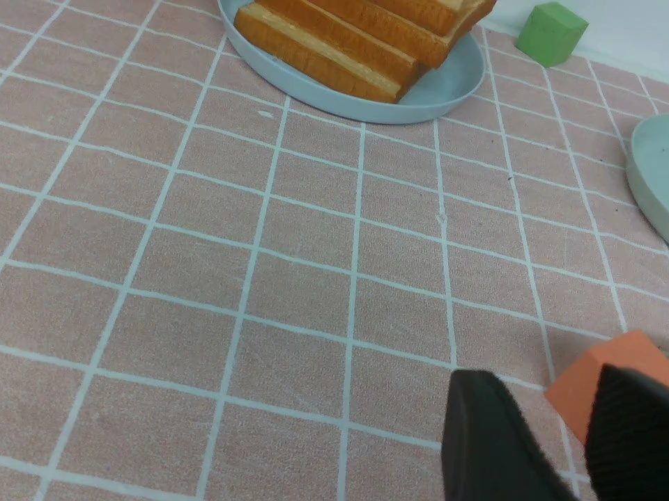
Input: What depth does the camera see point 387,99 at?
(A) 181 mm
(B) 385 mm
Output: B
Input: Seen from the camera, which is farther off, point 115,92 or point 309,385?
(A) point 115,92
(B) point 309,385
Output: A
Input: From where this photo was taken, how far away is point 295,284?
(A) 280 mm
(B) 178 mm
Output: A
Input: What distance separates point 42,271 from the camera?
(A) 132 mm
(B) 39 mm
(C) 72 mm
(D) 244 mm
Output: D
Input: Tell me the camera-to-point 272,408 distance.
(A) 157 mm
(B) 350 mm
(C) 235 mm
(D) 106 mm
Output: C
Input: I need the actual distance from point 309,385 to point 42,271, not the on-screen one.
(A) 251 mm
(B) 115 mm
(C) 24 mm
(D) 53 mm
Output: B
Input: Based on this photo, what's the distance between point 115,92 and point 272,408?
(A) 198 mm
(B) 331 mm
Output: A
